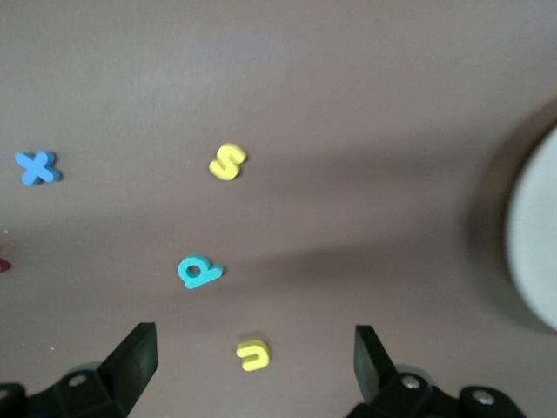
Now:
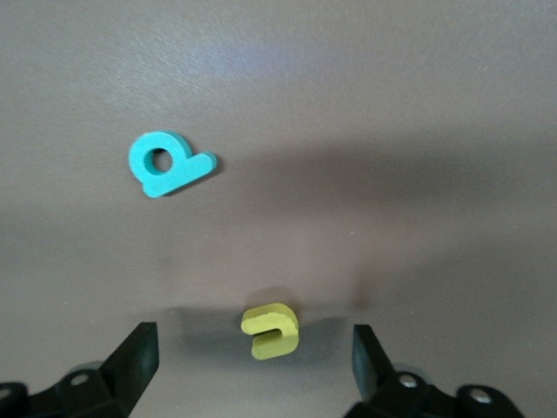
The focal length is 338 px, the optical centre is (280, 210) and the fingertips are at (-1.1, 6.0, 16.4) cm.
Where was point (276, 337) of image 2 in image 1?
[256, 358]
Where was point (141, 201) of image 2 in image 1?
[182, 288]
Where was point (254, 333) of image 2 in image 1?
[244, 356]
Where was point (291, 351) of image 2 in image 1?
[265, 365]
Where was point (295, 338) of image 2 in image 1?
[267, 358]
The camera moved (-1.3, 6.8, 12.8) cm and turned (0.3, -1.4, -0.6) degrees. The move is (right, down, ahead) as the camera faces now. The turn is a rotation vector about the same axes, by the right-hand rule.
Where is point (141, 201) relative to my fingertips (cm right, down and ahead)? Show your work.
Same point in image 1: (182, 288)
Lens distortion: small
With the camera's turn undone = (182, 288) rotated by (-0.3, 1.4, 0.6) degrees = (190, 288)
Parallax in y = 288 - 201 = 87 px
Pixels from centre = 288 - 210 = 78 px
Depth = (focal length * move down - pixels from centre * move ahead) / parallax = (338 * 6.8 - 78 * 12.8) / 87 = (2298.4 - 998.4) / 87 = 1300 / 87 = 14.9 cm
Right of the camera = (x - centre x) * depth / focal length = (141 - 280) * 14.9 / 338 = -6.1 cm
Down from the camera = (y - centre y) * depth / focal length = (201 - 210) * 14.9 / 338 = -0.4 cm
Offset = (right, down, depth) - fingertips = (-6.1, -0.4, 14.9) - (-1.1, 6.0, 16.4) = (-5.0, -6.4, -1.5) cm
Would closing now pinch that exact spot? no
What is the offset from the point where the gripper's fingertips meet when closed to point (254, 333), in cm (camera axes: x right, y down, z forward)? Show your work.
Same point in image 1: (244, 356)
Lens distortion: small, but the parallax is too slight for a reliable depth
Estimated depth ~ 15.1 cm
Right of the camera = (x - centre x) * depth / focal length = (254 - 280) * 15.1 / 338 = -1.2 cm
Down from the camera = (y - centre y) * depth / focal length = (333 - 210) * 15.1 / 338 = 5.5 cm
Offset = (right, down, depth) - fingertips = (-1.2, 5.5, 15.1) - (-1.1, 6.0, 16.4) = (-0.1, -0.5, -1.3) cm
Would closing now pinch that exact spot? yes
